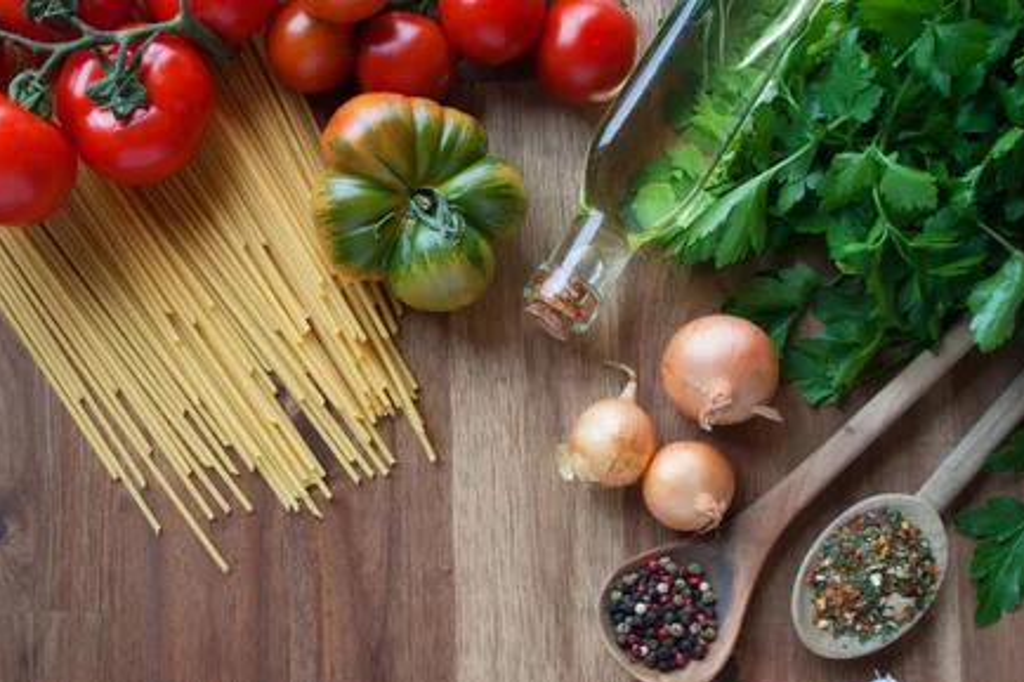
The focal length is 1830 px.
Q1. How much distance separates the camera from the green heirloom tomato at (416, 199)?
A1. From the lens, the green heirloom tomato at (416, 199) is about 63.6 cm away.

Q2. What's the distance from my viewpoint to the yellow onion at (609, 440)?
A2. The distance between the lens and the yellow onion at (609, 440) is 64.6 cm.

Q3. How far back from the lens is the wooden spoon at (791, 501)?
A3. Relative to the camera, the wooden spoon at (791, 501) sits at a depth of 65.8 cm.

